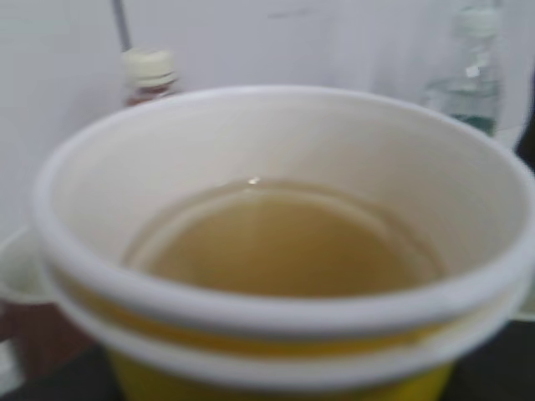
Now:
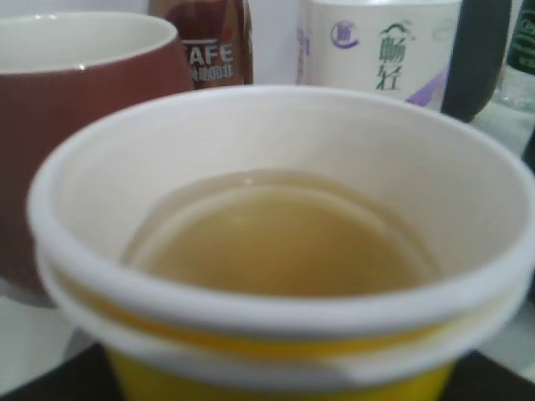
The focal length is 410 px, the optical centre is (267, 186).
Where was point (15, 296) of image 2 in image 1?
out of view
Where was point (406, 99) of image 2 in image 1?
hidden
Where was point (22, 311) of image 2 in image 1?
out of view
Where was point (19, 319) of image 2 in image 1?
out of view
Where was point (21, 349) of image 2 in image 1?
out of view
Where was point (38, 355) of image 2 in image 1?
out of view
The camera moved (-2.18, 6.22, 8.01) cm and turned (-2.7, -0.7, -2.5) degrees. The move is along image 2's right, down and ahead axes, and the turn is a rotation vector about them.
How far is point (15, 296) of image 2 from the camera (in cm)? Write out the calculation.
Match in image 1: out of view, so can't triangulate
Estimated depth ≈ 14.9 cm
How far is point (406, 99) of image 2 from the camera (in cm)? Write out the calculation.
Match in image 1: hidden, so can't triangulate
Estimated depth ≈ 15.6 cm
